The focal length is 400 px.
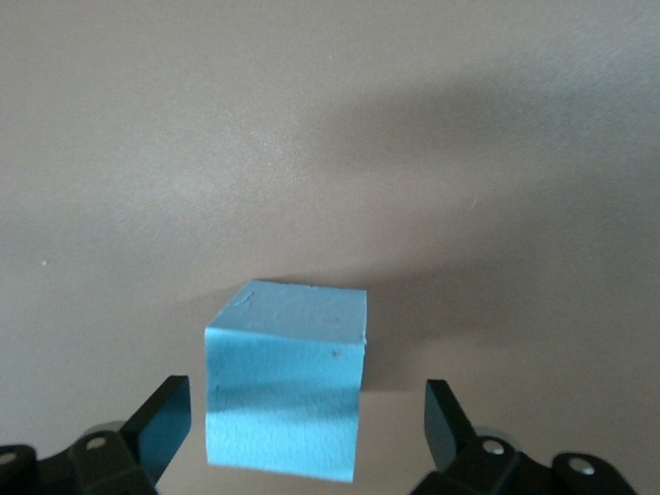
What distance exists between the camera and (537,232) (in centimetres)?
18.1

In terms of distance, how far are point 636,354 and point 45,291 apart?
0.299 metres

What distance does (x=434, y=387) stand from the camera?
0.144 meters

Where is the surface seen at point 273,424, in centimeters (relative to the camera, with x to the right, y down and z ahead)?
(-2.2, 6.3, 14.5)

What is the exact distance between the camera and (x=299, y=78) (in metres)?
0.174

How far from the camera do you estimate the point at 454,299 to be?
7.52 inches

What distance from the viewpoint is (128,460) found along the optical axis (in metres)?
0.094

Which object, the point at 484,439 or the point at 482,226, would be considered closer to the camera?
the point at 484,439

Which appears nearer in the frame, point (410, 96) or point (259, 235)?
point (410, 96)

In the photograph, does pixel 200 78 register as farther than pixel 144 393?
No

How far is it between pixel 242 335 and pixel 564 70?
167 mm

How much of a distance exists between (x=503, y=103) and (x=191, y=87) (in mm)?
137

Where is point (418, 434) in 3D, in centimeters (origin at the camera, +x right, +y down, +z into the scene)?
(4.5, 9.7, 21.0)

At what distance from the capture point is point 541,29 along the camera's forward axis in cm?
16.1

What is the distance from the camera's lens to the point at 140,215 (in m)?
0.194

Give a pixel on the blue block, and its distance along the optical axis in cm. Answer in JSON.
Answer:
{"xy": [287, 378], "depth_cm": 14.1}

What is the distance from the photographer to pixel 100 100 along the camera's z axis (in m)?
0.183

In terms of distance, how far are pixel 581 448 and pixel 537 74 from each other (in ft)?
0.604
